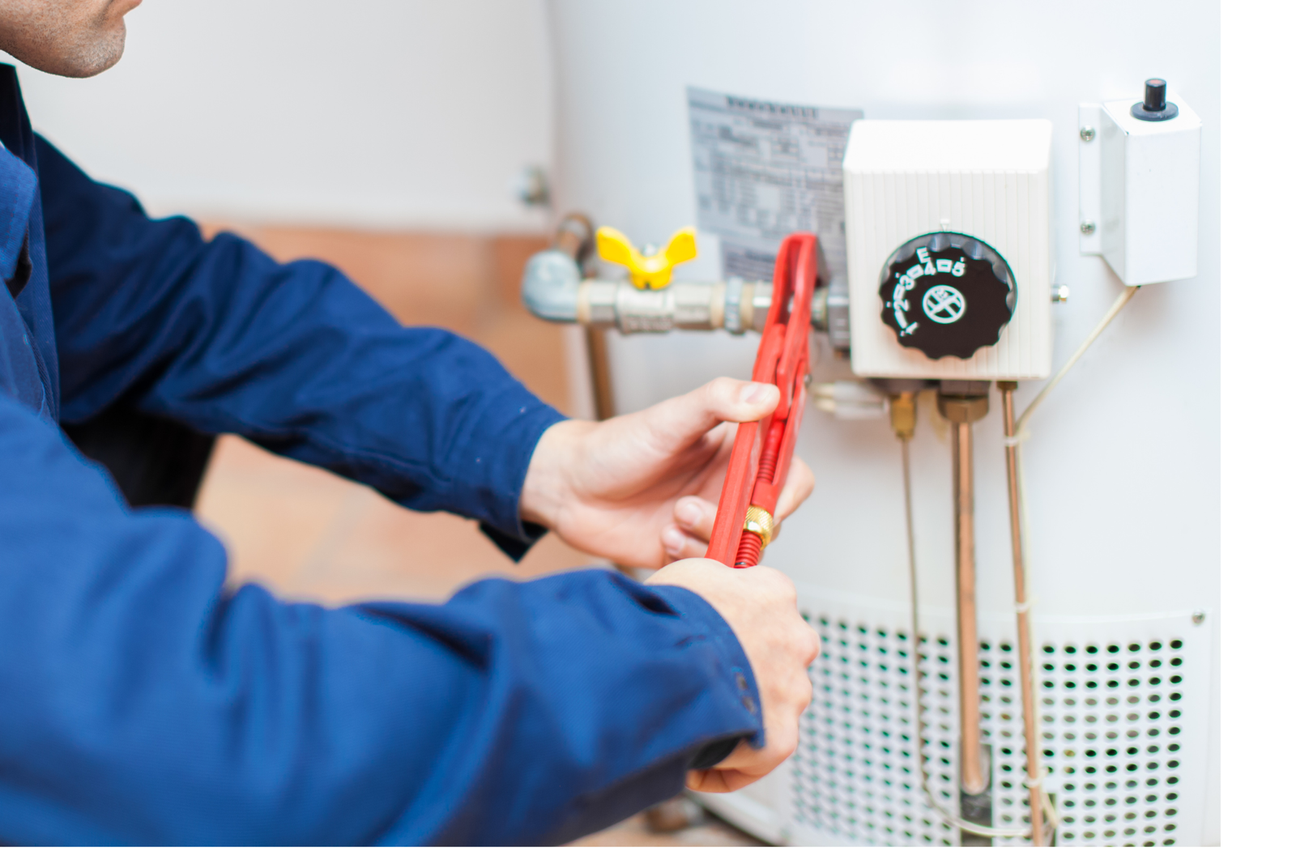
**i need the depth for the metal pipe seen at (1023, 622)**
108.0 cm

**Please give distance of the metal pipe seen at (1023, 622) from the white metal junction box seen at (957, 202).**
27.6 cm

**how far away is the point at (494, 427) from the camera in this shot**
109.9 cm

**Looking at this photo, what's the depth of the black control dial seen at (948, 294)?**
95.8 cm

